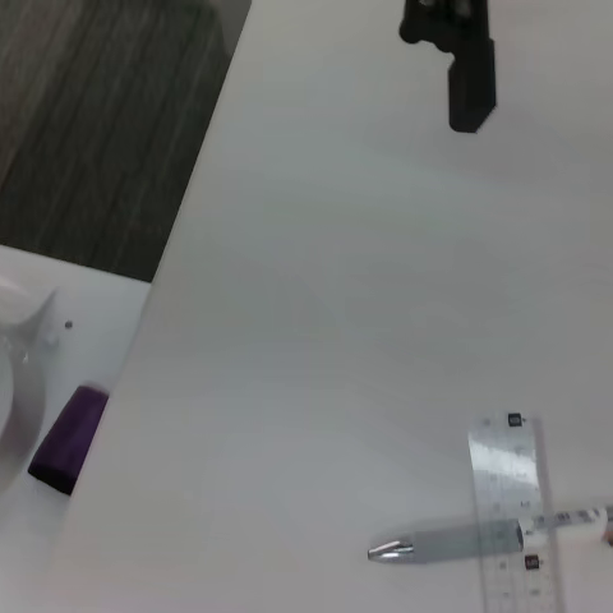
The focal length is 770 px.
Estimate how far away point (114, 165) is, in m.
1.188
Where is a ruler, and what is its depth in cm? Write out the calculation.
Pixel: (519, 581)
Endpoints: (478, 518), (552, 511)
Span in pixels = sqrt((552 - 478)^2 + (518 - 511)^2) = 74 px
Real span: about 2.7 cm
Depth = focal length * real span / span in pixels = 770 * 2.7 / 74 = 28.1 cm
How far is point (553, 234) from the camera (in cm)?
33.6
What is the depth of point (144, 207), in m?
1.175
